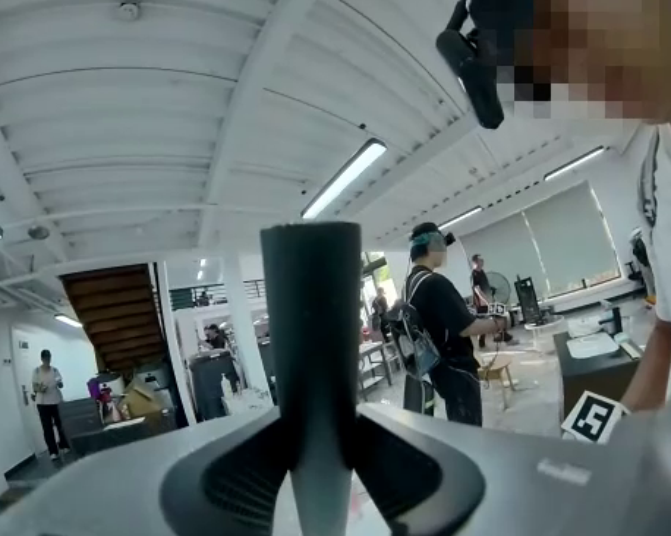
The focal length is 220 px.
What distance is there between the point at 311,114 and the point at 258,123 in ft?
1.342

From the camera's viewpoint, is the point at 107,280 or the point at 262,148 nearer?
the point at 262,148

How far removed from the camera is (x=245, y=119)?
1.286m

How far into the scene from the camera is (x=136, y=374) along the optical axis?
86.50 inches

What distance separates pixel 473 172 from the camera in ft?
10.081

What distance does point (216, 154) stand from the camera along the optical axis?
1.551 meters

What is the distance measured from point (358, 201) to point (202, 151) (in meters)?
2.011

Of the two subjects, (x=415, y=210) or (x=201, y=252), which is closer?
(x=201, y=252)

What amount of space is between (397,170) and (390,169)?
10.2 cm

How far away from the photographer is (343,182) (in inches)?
80.93

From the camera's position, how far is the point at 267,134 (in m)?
1.643

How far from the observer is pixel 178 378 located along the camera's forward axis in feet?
6.625

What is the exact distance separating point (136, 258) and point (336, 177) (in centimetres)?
247.2

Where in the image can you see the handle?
(314, 355)

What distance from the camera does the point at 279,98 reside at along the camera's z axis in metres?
1.376

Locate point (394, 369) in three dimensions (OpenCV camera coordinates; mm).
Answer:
(1251, 2045, 4170)

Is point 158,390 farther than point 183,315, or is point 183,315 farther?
point 183,315

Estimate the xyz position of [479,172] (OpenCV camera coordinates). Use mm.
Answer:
(2213, -1520, 3082)
